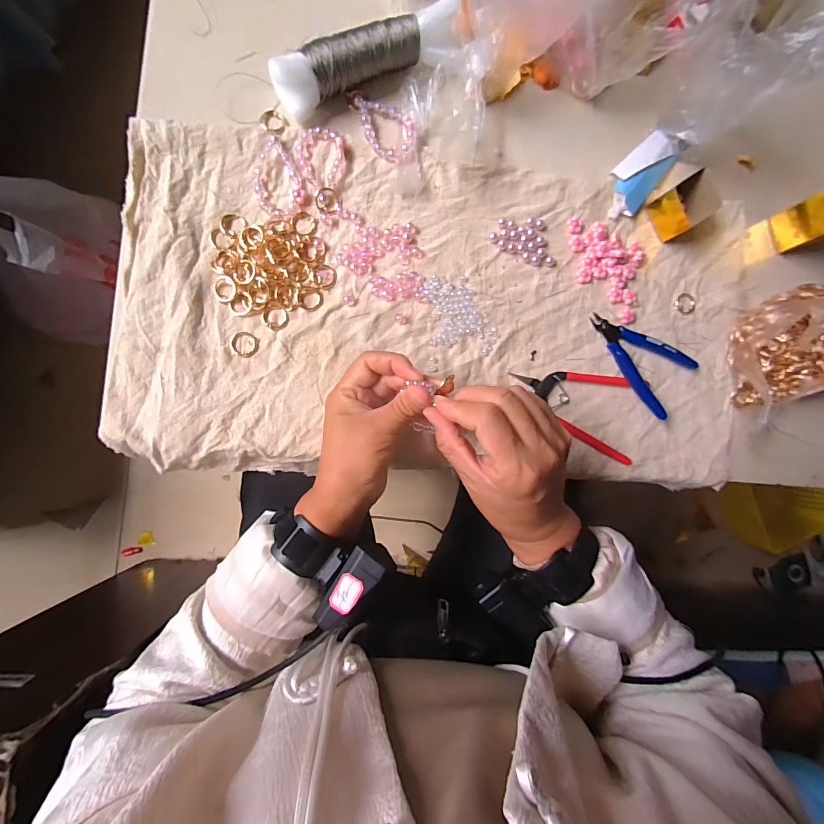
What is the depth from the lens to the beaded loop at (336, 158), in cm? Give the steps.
Edges: (313, 128), (313, 194)
Real span across the view ~ 6.2 cm
Span in pixels = 194 - 128 = 66 px
Focal length ~ 390 px
Depth = focal length * real span / span in pixels = 390 * 6.2 / 66 = 36.6 cm
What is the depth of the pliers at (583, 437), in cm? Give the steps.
Edges: (514, 378), (623, 378)
Real span across the view ~ 11.0 cm
Span in pixels = 623 - 514 = 109 px
Depth = focal length * real span / span in pixels = 390 * 11.0 / 109 = 39.4 cm
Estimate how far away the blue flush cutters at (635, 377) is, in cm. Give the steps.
Edges: (595, 314), (687, 369)
Real span across the view ~ 11.0 cm
Span in pixels = sqrt((687 - 595)**2 + (369 - 314)**2) = 107 px
Depth = focal length * real span / span in pixels = 390 * 11.0 / 107 = 40.1 cm
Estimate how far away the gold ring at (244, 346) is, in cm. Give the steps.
Edges: (229, 344), (259, 344)
Real span across the view ~ 2.7 cm
Span in pixels = 259 - 229 = 30 px
Depth = focal length * real span / span in pixels = 390 * 2.7 / 30 = 35.1 cm
